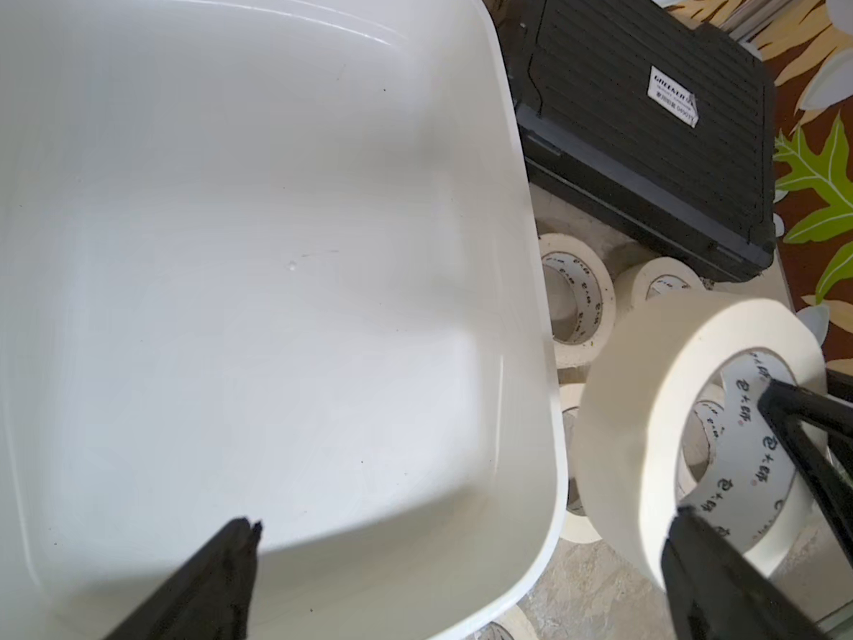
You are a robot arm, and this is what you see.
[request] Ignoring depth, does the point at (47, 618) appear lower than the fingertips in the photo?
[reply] Yes.
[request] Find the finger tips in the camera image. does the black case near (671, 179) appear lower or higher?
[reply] The black case near (671, 179) is higher in the camera image.
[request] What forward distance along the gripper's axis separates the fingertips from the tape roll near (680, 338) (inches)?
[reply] It's 3.4 inches.
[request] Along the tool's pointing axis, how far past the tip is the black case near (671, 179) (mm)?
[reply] Roughly 401 millimeters ahead of the tips.
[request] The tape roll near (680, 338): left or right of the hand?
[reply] From what I can see, right.
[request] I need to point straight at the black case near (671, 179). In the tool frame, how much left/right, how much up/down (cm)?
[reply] You'd move 19.7 centimeters to the right and 5.0 centimeters down.
